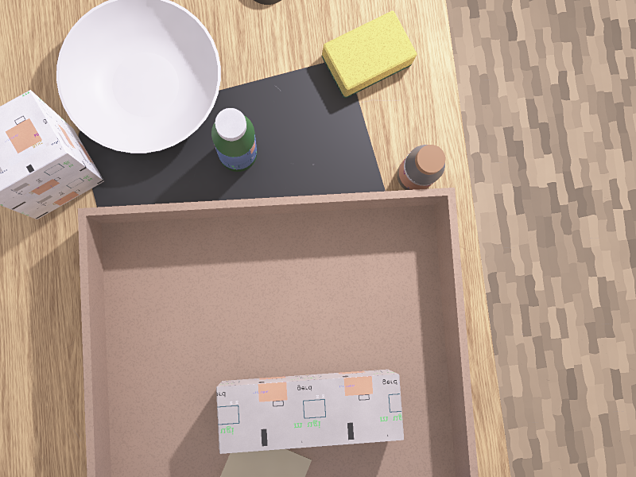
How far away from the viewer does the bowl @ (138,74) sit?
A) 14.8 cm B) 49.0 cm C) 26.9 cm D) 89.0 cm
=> D)
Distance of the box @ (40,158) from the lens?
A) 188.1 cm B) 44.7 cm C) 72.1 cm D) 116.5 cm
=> C)
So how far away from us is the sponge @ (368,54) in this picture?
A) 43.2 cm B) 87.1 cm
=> B)
